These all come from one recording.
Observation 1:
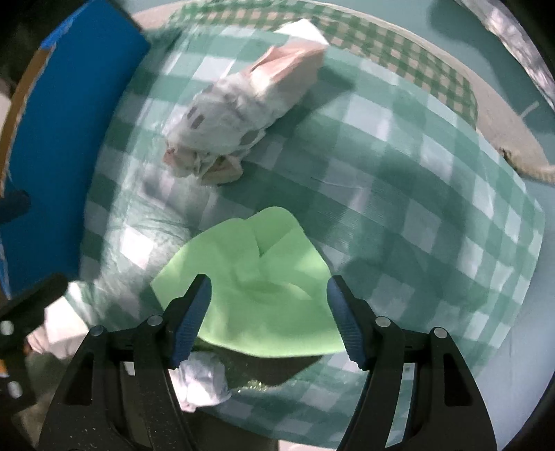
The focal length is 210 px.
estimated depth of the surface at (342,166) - 0.139m
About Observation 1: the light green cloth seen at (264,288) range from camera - 0.133m
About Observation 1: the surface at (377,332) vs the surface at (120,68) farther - the surface at (120,68)
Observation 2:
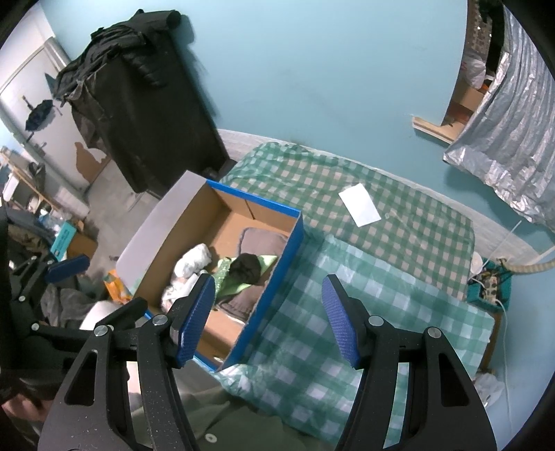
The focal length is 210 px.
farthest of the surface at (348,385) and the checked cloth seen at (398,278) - the checked cloth seen at (398,278)
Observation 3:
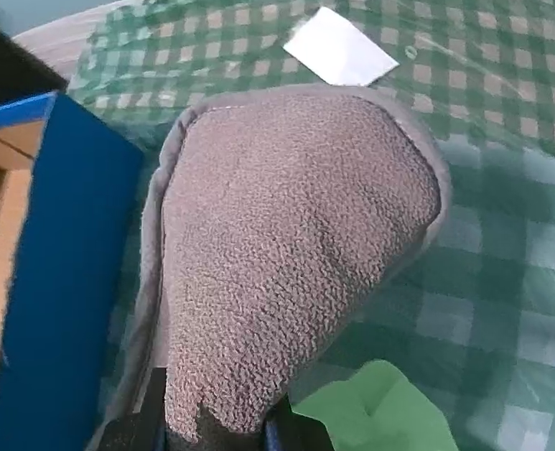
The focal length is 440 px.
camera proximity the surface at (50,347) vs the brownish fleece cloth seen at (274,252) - the brownish fleece cloth seen at (274,252)
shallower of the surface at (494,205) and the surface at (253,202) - the surface at (253,202)
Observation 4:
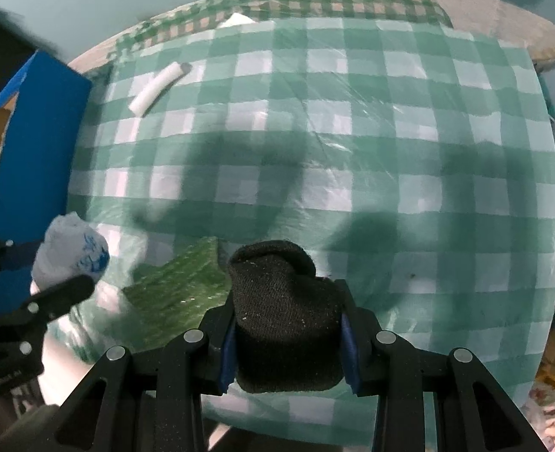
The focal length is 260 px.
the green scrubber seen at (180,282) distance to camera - 0.193m
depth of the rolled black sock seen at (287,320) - 0.089m
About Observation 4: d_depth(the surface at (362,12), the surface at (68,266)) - 0.399m
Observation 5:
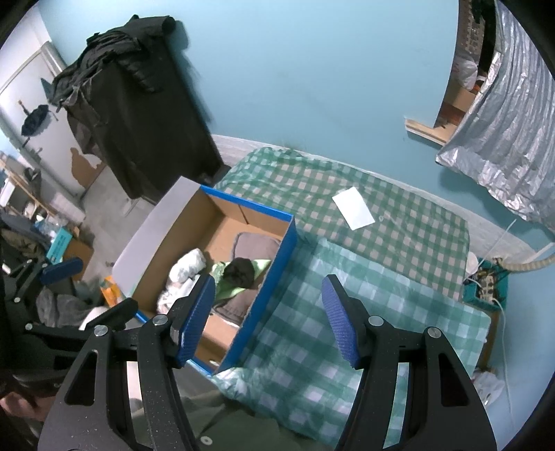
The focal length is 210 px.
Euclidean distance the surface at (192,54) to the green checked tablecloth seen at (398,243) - 1.197m
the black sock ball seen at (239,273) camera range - 0.361m
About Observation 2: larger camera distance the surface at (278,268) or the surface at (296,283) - the surface at (296,283)
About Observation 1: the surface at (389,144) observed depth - 0.133m
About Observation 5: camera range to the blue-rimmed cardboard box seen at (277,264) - 0.362m
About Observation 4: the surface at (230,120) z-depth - 0.209m
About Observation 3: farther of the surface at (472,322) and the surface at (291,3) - the surface at (291,3)
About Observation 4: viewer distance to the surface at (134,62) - 0.248m
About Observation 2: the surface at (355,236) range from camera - 0.762m
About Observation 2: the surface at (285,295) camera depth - 0.407m
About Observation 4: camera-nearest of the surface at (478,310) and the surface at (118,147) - the surface at (478,310)
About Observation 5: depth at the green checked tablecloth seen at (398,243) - 0.738m
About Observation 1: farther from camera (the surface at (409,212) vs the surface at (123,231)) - the surface at (123,231)
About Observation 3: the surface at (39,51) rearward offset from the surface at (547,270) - 0.826m
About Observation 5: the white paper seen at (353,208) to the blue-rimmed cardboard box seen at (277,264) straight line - 0.588m
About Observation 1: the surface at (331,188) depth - 0.140m
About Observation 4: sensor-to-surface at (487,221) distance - 0.154m
